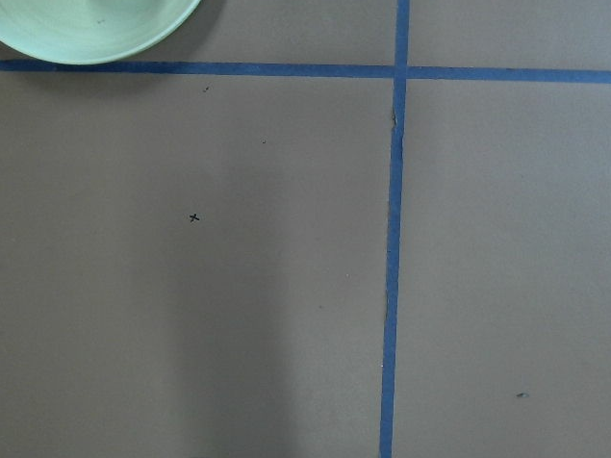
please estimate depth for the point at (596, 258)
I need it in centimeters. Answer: 36.2 centimeters
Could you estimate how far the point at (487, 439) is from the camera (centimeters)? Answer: 36.9 centimeters
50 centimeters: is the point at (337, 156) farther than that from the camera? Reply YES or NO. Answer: NO
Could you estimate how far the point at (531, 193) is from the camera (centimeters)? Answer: 36.2 centimeters
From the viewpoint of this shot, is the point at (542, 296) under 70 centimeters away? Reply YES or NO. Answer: YES
